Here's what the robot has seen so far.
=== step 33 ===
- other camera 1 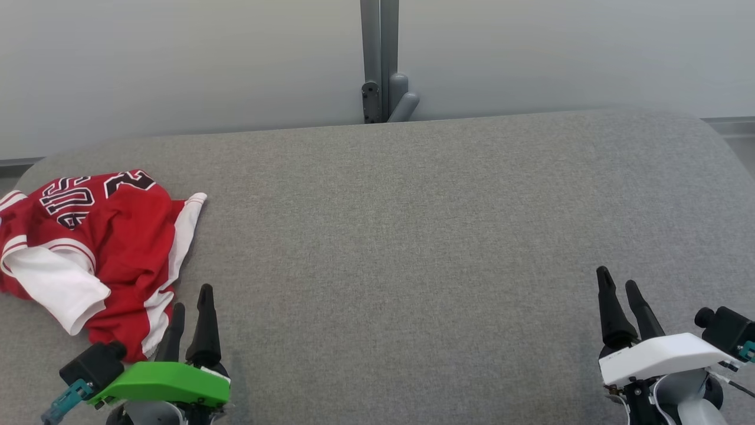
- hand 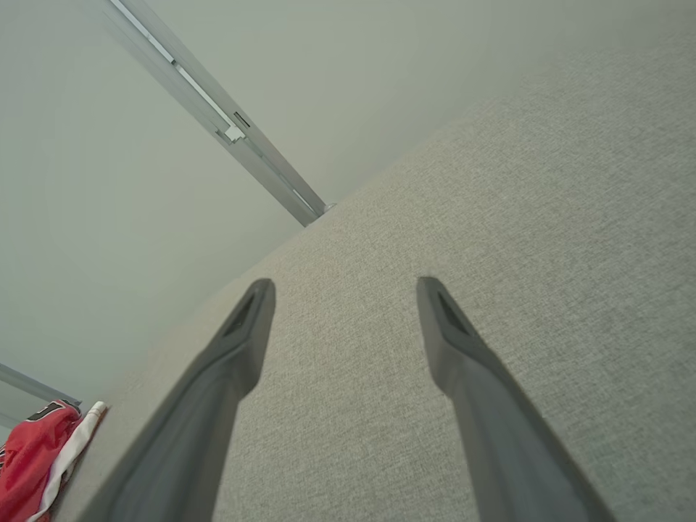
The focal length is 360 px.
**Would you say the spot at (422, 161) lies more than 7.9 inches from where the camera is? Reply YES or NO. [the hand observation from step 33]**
YES

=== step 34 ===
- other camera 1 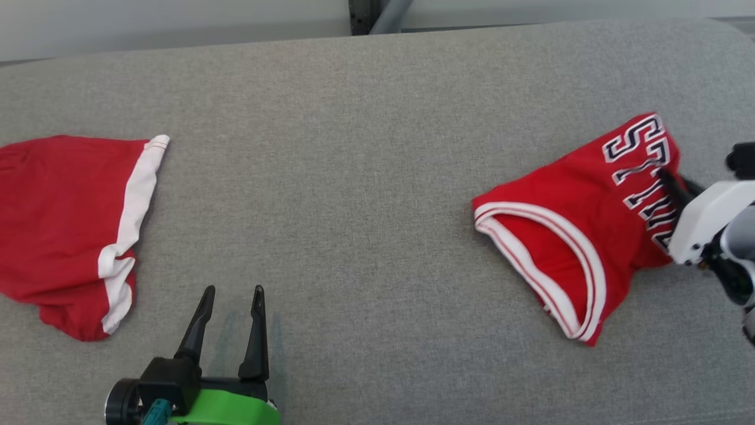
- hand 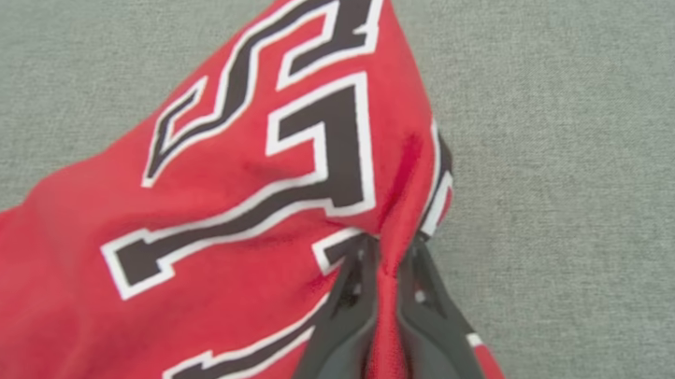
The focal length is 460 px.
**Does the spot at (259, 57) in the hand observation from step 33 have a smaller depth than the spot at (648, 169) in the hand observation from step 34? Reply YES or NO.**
NO

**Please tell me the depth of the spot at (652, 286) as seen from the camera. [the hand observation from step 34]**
6.0 inches

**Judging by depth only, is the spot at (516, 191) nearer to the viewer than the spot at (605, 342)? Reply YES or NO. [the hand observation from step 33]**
NO

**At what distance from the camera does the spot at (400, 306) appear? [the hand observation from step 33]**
10.0 inches

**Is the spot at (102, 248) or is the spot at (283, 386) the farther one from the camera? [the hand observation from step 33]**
The spot at (102, 248)

